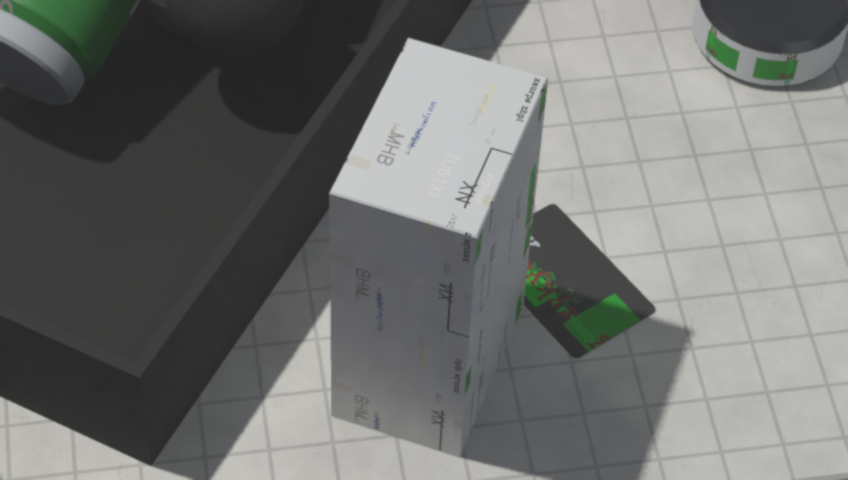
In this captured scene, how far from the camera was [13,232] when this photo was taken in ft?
3.67

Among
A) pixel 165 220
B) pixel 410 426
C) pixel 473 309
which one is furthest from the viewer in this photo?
pixel 165 220

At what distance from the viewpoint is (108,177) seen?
114.2cm

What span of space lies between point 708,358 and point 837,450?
0.260ft

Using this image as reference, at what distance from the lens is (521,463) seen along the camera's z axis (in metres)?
1.04

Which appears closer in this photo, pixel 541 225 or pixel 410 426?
pixel 410 426

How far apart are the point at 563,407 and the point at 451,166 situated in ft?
0.60

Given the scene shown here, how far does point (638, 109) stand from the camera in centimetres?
118.7

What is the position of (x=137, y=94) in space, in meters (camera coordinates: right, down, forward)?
(-0.156, -0.079, 1.179)

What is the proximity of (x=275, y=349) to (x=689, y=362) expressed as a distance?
0.21 m

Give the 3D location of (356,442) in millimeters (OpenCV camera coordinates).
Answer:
(-33, 98, 1049)

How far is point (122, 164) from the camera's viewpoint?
3.766ft

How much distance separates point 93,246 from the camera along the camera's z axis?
1114 mm

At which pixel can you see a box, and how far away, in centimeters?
(432, 243), 92.3 centimeters

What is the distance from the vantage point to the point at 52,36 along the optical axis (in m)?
1.09

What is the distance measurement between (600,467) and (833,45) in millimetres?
294

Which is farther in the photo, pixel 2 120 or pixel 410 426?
pixel 2 120

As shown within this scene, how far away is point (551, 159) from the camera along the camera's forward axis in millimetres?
1163
